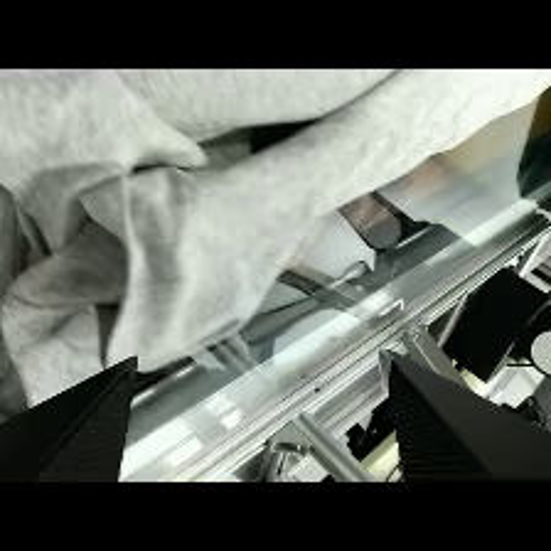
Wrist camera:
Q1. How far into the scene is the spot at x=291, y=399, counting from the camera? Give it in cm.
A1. Roughly 54.6 cm.

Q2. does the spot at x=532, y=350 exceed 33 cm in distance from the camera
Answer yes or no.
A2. Yes.

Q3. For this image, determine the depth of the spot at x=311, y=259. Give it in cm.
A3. Roughly 43.5 cm.

